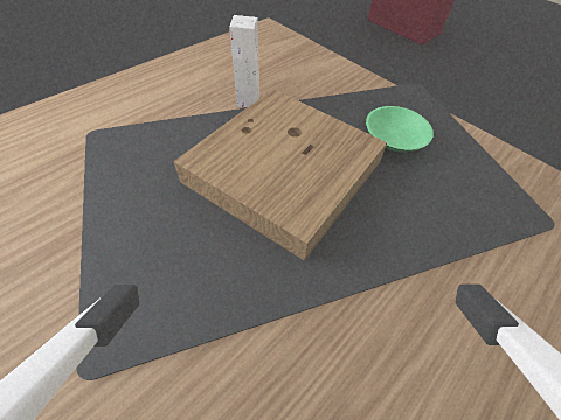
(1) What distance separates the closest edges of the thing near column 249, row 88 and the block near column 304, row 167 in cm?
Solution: 1.8 cm
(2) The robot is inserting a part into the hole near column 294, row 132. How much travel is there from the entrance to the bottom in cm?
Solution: 0.8 cm
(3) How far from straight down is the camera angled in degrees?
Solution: 37°
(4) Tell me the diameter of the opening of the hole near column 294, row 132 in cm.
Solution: 1.8 cm
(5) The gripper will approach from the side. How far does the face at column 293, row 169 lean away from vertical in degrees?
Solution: 90°
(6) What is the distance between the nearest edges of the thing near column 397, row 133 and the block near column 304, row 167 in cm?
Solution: 1.1 cm
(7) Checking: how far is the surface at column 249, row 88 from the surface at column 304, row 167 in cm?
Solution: 16.3 cm
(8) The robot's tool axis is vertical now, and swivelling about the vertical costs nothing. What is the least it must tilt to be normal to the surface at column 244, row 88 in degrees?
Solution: 90°
